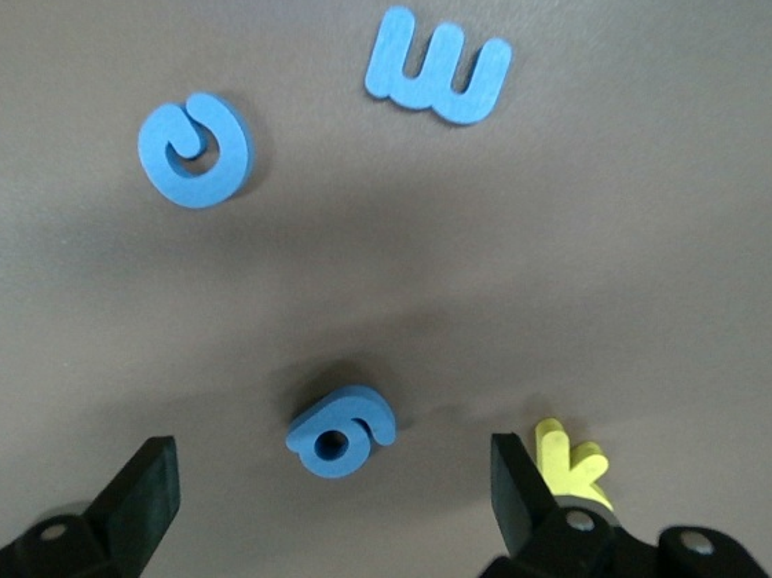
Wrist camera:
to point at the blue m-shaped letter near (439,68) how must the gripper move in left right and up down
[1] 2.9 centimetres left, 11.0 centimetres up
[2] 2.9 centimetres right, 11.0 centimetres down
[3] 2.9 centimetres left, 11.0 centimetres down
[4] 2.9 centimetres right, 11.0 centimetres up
4
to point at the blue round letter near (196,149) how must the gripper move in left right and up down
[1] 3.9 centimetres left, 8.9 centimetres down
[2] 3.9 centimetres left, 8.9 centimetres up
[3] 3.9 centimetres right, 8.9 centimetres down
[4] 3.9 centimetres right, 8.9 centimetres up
2
